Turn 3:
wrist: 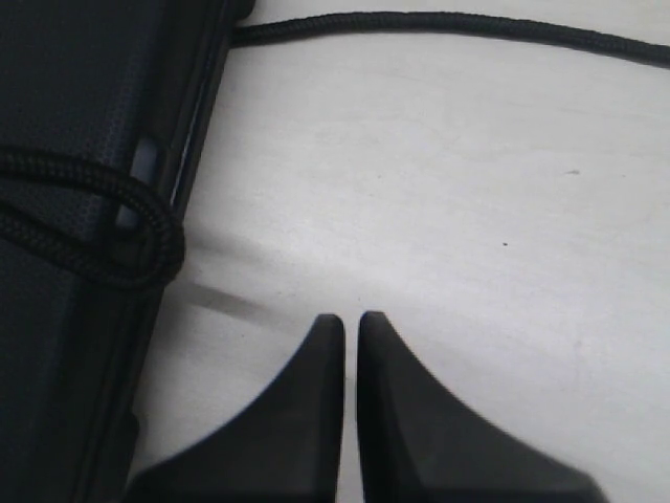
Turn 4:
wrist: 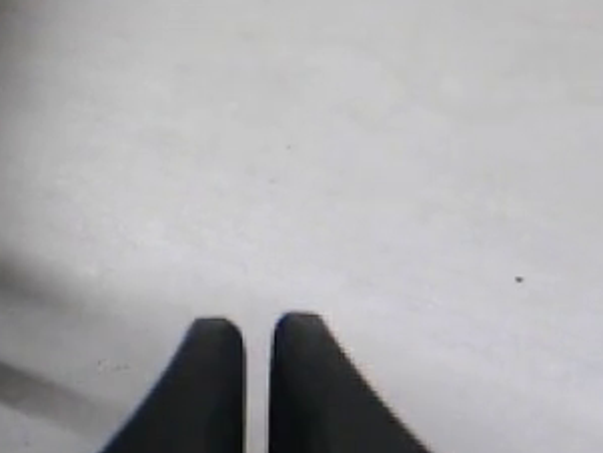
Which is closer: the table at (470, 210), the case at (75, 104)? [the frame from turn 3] The case is the nearer one.
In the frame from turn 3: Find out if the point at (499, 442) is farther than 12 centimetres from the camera No.
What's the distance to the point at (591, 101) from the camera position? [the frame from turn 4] That's 20.1 centimetres.
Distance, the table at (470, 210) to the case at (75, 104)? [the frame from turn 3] Close to 13.0 centimetres.
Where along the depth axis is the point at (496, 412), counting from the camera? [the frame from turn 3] Depth: 17.4 centimetres.
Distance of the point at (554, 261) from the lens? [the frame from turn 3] The camera is 18.3 centimetres from the point at (554, 261).
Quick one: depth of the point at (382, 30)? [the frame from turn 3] It's about 19.8 centimetres away.
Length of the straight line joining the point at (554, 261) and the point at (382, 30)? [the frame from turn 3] approx 10.6 centimetres
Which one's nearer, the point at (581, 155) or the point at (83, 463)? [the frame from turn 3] The point at (83, 463), by the look of it.
